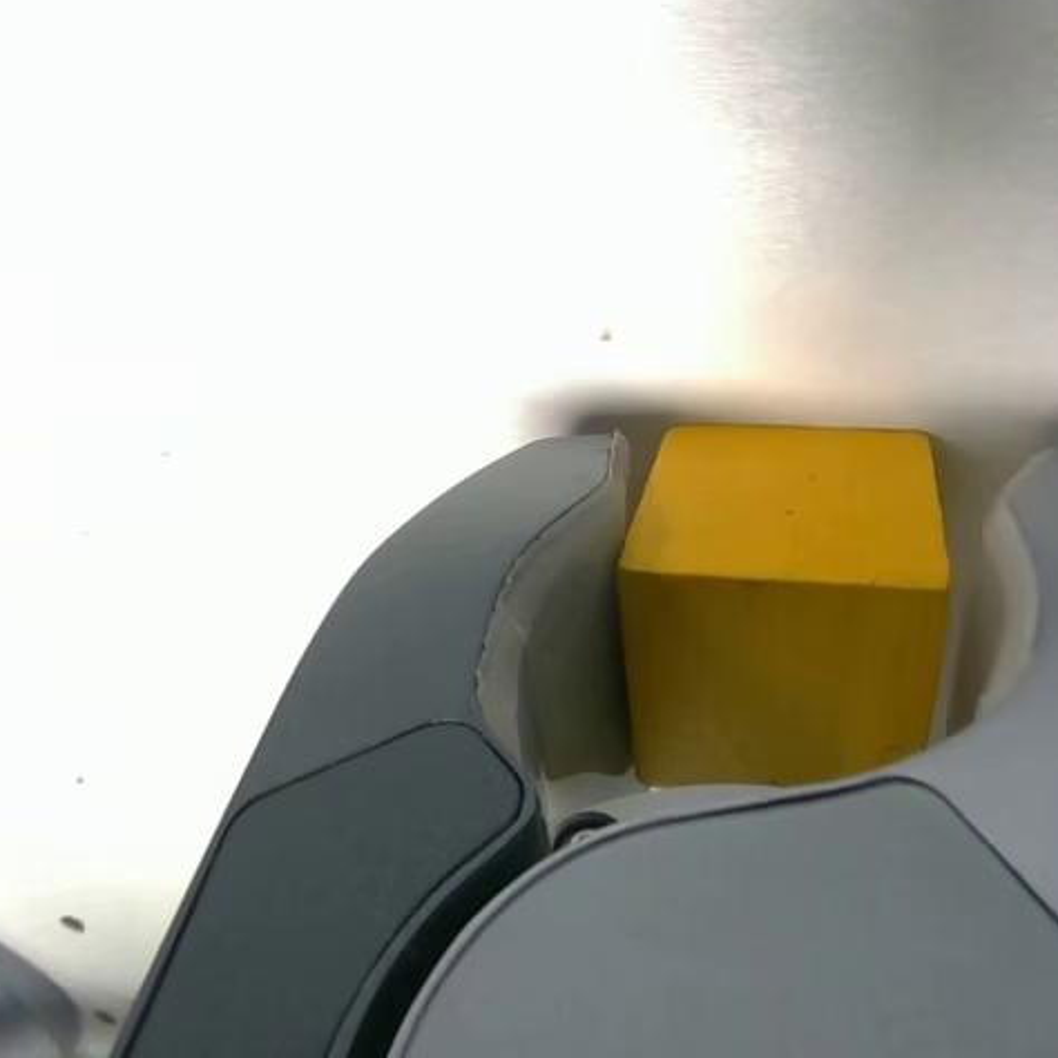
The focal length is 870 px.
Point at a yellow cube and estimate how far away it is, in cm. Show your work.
Location: (786, 554)
Edges: (621, 606), (945, 606)
Span in pixels = 945 − 621 = 324 px
Physical span ≈ 3.9 cm
Distance = focal length × physical span / span in pixels = 870 × 3.9 / 324 = 10.5 cm
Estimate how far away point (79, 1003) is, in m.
0.33
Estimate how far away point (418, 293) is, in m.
0.14
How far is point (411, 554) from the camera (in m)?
0.10
